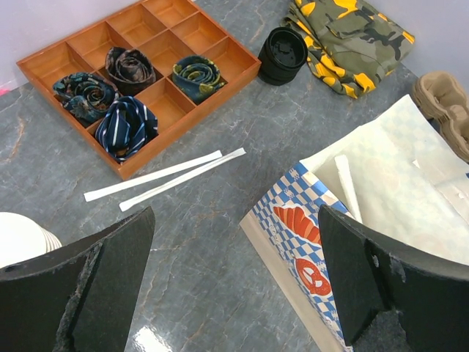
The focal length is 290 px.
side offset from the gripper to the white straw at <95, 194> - Left 9.1 inches.
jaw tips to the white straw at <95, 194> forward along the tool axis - 7.7 inches.
